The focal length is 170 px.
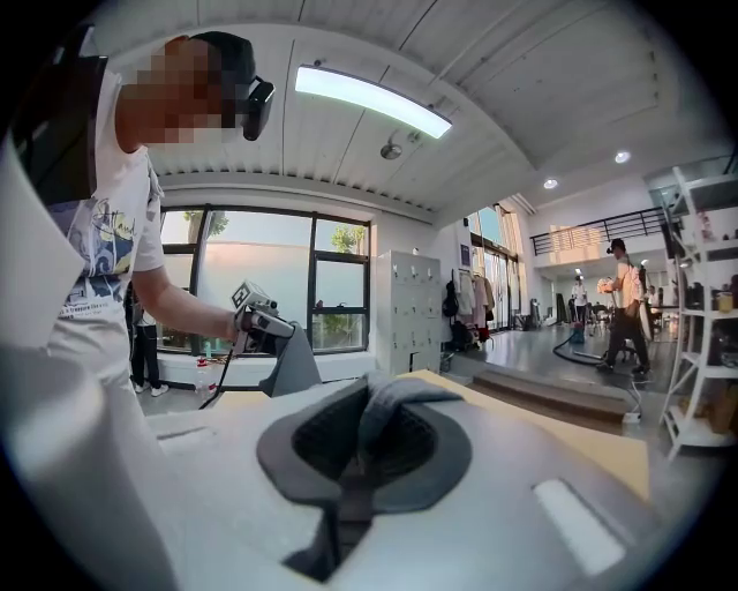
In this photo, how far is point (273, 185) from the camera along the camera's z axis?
190.2 centimetres

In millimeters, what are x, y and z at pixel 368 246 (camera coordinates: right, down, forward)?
(-40, -839, 2839)

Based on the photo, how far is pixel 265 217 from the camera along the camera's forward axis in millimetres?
2249

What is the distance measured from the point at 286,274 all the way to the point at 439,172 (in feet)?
8.392

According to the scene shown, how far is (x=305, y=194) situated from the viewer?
2188 mm

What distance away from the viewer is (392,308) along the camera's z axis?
215.6cm

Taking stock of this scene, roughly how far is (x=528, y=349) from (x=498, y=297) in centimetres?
218.6

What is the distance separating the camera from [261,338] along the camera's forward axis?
0.347 metres

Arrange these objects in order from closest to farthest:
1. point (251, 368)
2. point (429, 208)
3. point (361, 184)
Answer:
point (251, 368), point (361, 184), point (429, 208)

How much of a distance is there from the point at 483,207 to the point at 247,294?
3.010 meters

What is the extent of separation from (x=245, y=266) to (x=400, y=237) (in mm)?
2446

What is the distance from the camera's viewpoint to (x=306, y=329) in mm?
2389

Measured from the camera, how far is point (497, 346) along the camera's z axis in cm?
291.6

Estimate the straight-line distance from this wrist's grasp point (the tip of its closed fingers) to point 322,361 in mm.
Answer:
2353

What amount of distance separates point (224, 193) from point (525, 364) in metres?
4.813

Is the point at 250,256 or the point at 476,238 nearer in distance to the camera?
the point at 250,256

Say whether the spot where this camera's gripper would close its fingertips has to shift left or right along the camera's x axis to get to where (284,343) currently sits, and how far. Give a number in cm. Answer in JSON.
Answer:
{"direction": "left", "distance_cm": 17.9}

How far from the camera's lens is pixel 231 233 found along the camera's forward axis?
80.05 inches

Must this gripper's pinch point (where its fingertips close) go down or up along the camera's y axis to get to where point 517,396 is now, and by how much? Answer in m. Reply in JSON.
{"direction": "down", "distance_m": 1.042}

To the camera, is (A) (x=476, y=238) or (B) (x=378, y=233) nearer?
(B) (x=378, y=233)

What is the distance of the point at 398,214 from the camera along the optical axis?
2.813m

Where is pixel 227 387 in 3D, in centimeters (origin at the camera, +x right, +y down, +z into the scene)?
(-180.6, 114.7, 166.5)

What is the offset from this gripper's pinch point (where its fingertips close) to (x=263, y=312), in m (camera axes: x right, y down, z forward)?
(-0.236, -0.017, 0.248)

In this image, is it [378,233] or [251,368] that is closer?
[251,368]

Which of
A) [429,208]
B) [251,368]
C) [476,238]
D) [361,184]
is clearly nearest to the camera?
[251,368]

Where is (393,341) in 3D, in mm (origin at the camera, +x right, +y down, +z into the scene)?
(291, 566, 2140)

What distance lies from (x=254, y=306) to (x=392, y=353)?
1.991m
